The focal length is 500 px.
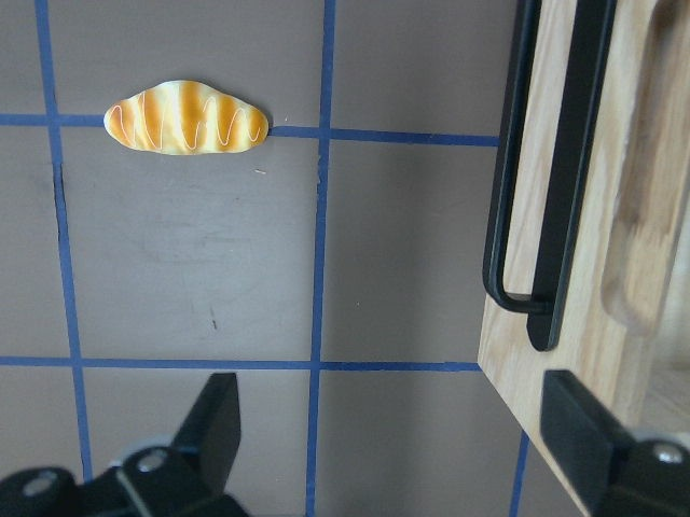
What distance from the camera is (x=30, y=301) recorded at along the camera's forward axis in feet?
1.581

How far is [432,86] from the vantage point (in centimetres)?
45.6

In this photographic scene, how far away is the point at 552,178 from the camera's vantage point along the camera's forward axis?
0.294 m

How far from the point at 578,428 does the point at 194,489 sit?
8.8 cm

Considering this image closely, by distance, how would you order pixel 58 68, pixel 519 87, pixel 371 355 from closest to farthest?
pixel 519 87 < pixel 58 68 < pixel 371 355

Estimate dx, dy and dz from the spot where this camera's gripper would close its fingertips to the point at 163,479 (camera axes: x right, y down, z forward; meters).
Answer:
(-0.047, 0.002, -0.066)

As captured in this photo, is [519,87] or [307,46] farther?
[307,46]

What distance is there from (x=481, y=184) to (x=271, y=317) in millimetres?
243

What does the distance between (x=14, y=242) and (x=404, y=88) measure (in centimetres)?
38.6

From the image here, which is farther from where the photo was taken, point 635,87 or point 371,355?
point 371,355

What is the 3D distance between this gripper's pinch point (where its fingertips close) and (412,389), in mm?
396

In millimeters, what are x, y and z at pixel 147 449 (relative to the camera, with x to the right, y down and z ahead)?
(-42, 39, 102)

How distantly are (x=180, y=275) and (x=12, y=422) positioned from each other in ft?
0.791

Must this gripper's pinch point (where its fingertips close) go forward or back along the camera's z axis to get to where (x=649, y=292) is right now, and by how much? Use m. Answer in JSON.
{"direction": "forward", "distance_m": 0.073}

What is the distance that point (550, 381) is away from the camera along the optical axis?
13.8 centimetres

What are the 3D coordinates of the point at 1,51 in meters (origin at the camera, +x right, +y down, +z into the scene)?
(-0.297, -0.174, 0.422)

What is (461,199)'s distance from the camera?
0.486 m

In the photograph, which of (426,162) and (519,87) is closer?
(519,87)

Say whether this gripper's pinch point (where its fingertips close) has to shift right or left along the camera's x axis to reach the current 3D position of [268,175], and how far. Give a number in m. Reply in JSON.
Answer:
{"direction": "left", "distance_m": 0.090}

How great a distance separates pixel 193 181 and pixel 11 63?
176 mm

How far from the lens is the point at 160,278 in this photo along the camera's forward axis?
48.5cm

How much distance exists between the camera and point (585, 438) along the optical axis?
0.116 metres

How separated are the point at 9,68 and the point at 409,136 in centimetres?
35.0

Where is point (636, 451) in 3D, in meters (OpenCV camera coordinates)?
(0.058, 0.040, 0.103)

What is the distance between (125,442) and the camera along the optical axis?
53.1cm

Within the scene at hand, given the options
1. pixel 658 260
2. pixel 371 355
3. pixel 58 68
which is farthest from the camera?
pixel 371 355

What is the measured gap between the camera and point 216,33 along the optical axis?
0.431 meters
